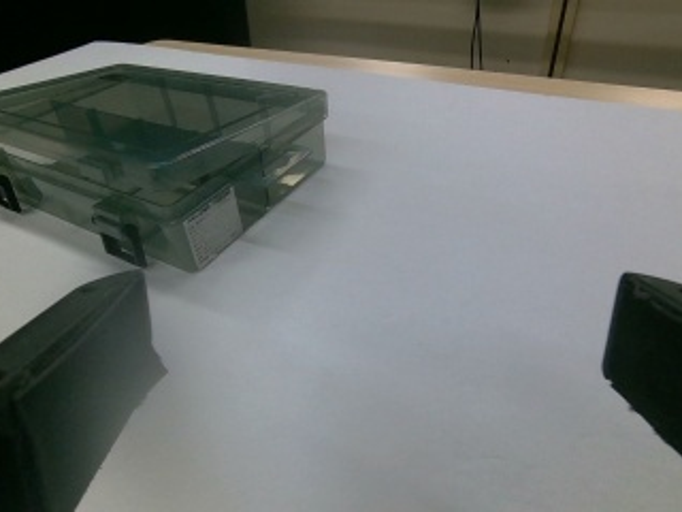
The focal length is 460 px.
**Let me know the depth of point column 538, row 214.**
Roughly 24.8 cm.

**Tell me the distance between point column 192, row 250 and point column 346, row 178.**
It comes to 11.4 cm.

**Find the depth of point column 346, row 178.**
Around 29.2 cm.

